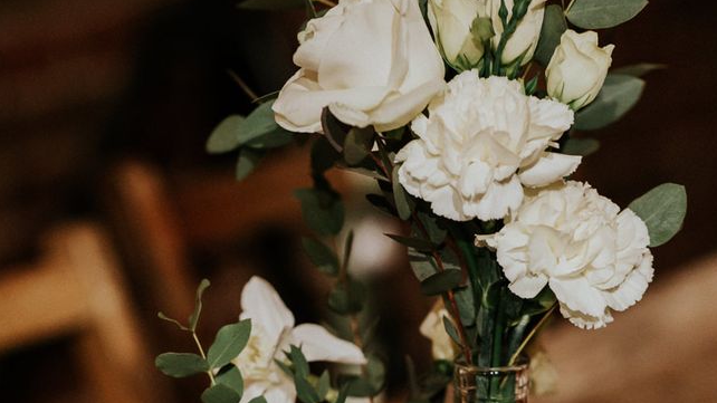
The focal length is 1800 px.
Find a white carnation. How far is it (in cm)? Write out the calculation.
Position in the image: (484, 149)
Endpoints: (401, 178), (571, 117)
Size in pixels = √((571 − 401)² + (178 − 117)²) = 181 px
Actual size ≈ 6.4 cm
Distance = focal length × actual size ÷ size in pixels = 1800 × 6.4 ÷ 181 = 63.6 cm
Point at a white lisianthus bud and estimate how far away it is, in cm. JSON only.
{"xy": [524, 27], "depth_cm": 66.4}
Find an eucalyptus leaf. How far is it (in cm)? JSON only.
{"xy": [605, 8], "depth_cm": 70.6}
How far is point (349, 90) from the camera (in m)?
0.638
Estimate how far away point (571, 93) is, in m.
0.665
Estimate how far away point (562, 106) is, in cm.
64.7
